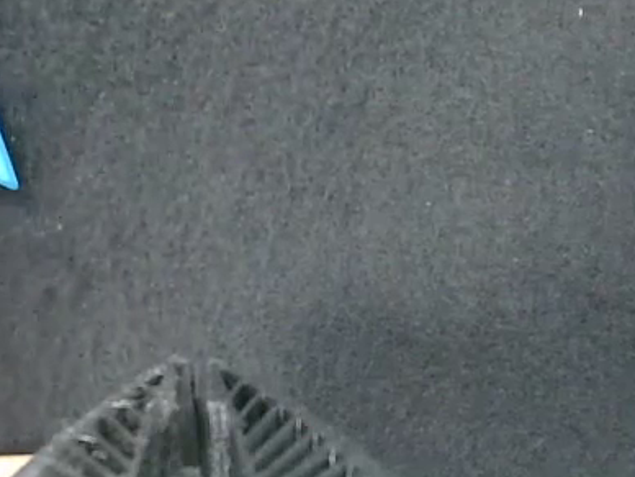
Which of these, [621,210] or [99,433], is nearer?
[99,433]

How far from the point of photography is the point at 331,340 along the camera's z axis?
16.1cm

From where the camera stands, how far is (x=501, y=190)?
0.172 meters

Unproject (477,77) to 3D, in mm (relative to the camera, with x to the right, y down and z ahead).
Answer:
(36, -36, 176)

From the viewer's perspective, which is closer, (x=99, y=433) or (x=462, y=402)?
(x=99, y=433)

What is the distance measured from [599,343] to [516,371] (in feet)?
0.065

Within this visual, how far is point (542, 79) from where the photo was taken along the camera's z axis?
0.583 feet

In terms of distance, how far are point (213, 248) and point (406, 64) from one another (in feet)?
0.199

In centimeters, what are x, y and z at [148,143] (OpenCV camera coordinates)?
(-3.7, -2.1, 16.2)

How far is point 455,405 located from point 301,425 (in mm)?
62

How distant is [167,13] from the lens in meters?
0.168

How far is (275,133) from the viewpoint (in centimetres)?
16.7

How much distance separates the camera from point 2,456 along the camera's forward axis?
0.147 meters

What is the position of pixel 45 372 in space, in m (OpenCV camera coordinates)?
(-0.057, 0.028, 0.152)

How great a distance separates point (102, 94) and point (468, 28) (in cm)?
8.4

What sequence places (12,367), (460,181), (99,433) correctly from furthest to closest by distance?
(460,181) > (12,367) > (99,433)

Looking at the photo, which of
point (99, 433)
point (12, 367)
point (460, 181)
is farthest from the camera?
point (460, 181)

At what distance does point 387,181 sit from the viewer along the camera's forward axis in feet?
0.554

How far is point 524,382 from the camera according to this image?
16.6 centimetres

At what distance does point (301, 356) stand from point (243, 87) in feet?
0.200

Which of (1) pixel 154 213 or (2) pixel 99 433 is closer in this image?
(2) pixel 99 433

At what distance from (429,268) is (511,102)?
43mm

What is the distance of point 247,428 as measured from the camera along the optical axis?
11.3 cm
